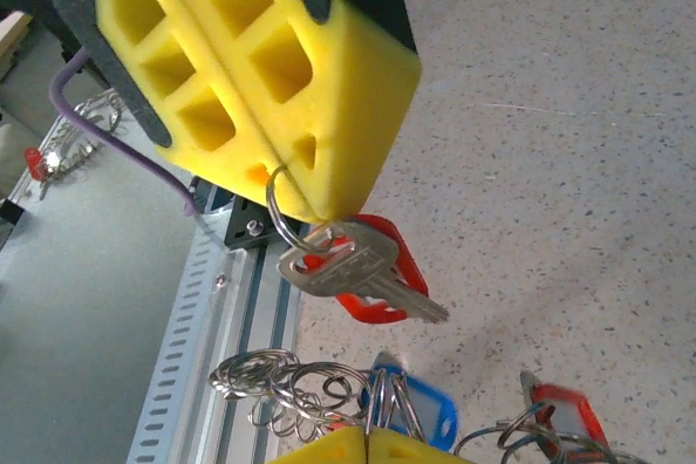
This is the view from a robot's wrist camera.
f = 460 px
Turn the image a quarter turn anticlockwise: which of the silvery key at <360, 268> or the red tag at <565, 416> is then nearer the right-hand edge?
Answer:
The red tag.
If objects were handed over in order from the top of the image to the bottom, which of the silvery key at <360, 268> or the red tag at <565, 416> would be handed over last?
Answer:
The red tag.
A robot reported the silvery key at <360, 268> as the less distant object compared with the red tag at <565, 416>. Was that report accurate?
Answer:
Yes.
Sweeping your eyes right to left across the picture, which one do you see second, the red tag at <565, 416> or the silvery key at <360, 268>?
Answer:
The silvery key.
If you cut out the red tag at <565, 416> and the silvery key at <360, 268> and pasted them in a row keeping their left-to-right order, which would be leftmost, the red tag at <565, 416> or the silvery key at <360, 268>?
Answer:
The silvery key.
